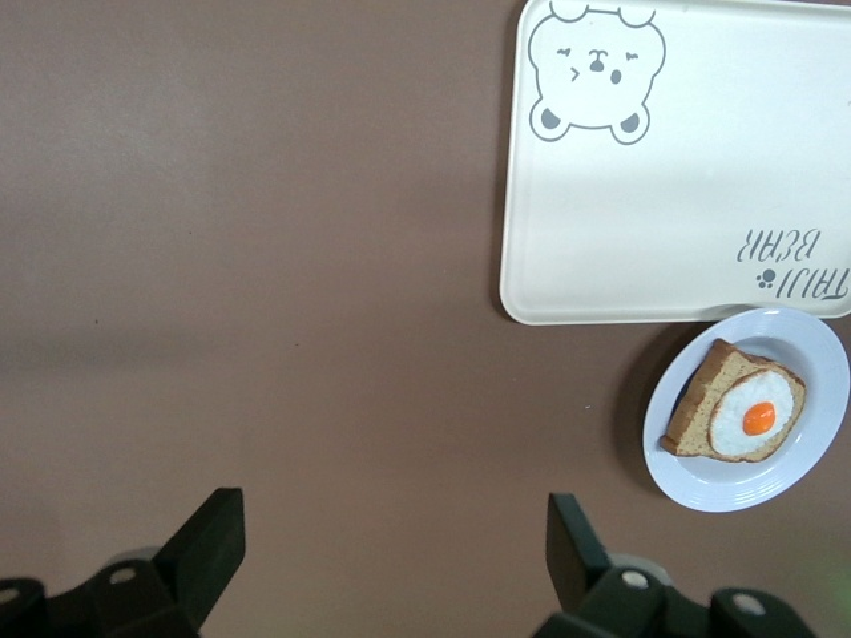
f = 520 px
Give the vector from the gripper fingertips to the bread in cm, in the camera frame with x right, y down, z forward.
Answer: [27.7, -2.5, 29.4]
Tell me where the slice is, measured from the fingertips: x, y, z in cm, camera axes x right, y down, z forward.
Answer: [30.0, 1.6, 31.4]
